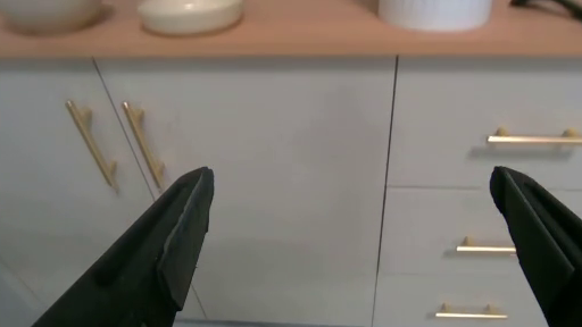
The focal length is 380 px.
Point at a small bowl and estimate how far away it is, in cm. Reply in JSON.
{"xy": [200, 10], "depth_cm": 42.6}
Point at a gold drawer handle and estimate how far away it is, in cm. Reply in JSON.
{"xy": [80, 112], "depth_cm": 51.6}
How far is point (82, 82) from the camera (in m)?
0.49
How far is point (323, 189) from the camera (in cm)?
59.0
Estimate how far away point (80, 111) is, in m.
0.52
